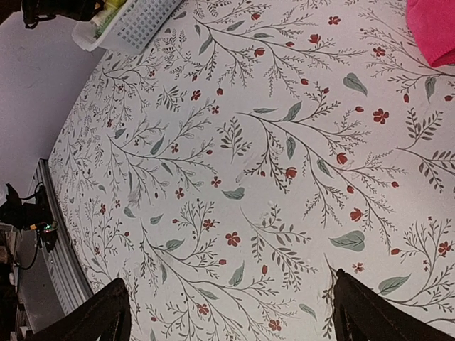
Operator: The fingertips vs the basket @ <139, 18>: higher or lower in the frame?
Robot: In the frame, the fingertips appear lower than the basket @ <139, 18>.
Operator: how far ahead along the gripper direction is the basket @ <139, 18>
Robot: Looks like 375 millimeters.
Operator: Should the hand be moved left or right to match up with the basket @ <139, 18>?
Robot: The basket @ <139, 18>? left.
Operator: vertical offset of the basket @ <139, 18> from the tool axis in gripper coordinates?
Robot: Go 180 millimeters up.
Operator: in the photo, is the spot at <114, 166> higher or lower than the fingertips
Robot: The spot at <114, 166> is higher in the photo.
